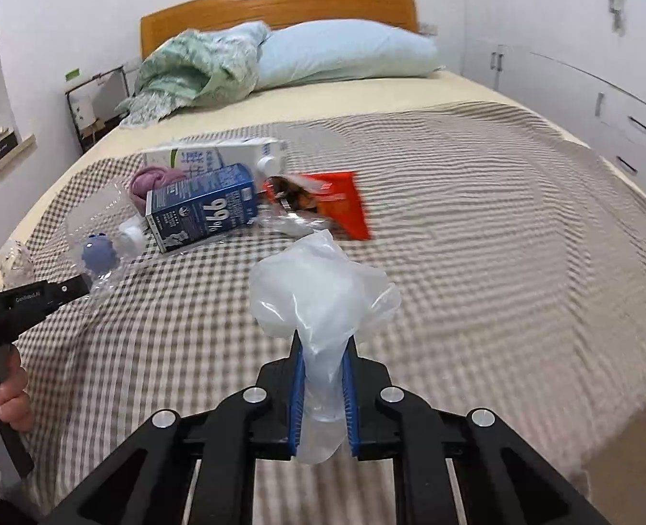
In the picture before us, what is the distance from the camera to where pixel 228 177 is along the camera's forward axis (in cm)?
33.5

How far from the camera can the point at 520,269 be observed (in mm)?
284

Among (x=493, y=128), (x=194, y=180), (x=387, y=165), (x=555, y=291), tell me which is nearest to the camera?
(x=555, y=291)

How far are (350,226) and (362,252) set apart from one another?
3.5 centimetres

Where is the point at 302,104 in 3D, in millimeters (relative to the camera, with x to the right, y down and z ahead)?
(-63, -484, 816)

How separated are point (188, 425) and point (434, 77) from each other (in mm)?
1520

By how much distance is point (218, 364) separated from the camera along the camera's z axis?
22.6cm

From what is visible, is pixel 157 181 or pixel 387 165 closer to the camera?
pixel 157 181

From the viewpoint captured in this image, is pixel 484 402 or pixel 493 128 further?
pixel 493 128

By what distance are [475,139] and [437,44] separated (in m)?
1.670

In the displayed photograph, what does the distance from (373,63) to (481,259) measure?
110.6 cm

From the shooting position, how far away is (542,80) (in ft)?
3.334

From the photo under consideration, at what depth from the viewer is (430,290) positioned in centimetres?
27.2

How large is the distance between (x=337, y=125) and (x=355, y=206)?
1.291ft

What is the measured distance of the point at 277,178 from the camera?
35.3 centimetres

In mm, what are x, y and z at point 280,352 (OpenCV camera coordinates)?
(-34, 73, 231)

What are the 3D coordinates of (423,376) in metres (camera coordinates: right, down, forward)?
(0.079, 0.089, 0.210)

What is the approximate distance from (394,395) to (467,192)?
40.5 centimetres

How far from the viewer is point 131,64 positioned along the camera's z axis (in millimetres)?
1257

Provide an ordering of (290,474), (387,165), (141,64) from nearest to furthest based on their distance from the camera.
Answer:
(290,474) < (387,165) < (141,64)

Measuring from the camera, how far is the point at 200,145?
377mm

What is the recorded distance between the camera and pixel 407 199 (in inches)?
15.36
